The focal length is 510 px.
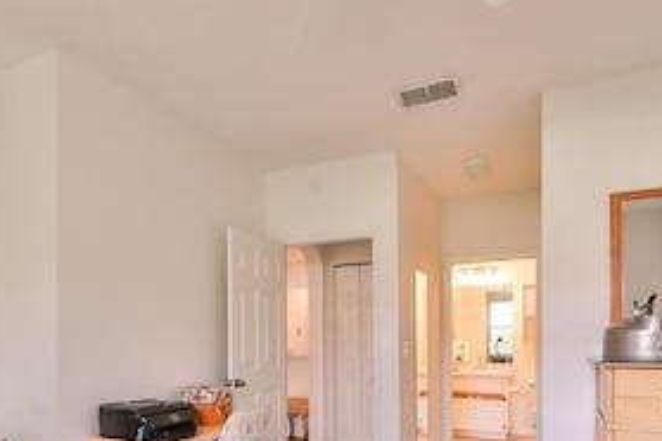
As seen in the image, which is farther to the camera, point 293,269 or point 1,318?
point 293,269

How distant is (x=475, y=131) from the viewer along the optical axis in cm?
391

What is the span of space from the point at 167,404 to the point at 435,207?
11.6ft

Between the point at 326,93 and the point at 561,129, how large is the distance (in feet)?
4.46

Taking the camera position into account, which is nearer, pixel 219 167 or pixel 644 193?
pixel 644 193

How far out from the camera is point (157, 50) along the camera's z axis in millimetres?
2785

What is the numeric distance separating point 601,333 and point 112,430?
2.71m

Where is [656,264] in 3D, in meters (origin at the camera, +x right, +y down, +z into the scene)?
(1.72, 0.29, 2.94)

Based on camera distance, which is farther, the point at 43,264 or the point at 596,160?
the point at 596,160

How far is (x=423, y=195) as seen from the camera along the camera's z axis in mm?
4907

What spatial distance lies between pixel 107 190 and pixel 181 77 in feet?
2.48

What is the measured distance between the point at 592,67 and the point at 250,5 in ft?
6.06

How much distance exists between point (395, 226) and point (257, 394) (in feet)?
5.44

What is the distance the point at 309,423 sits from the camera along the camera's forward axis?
506 centimetres

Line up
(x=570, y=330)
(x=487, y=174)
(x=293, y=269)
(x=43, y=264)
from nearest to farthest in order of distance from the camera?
(x=43, y=264) → (x=570, y=330) → (x=487, y=174) → (x=293, y=269)

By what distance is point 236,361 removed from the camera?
11.5 feet

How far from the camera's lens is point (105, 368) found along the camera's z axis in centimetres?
263

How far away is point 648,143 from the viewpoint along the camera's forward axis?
3.07 meters

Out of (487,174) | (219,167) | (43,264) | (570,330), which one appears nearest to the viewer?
(43,264)

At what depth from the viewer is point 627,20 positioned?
2.72 metres

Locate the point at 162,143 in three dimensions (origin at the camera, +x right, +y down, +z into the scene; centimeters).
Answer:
(-110, -44, 336)

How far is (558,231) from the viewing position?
10.2ft

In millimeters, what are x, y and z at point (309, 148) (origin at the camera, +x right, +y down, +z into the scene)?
(-199, -477, 4094)
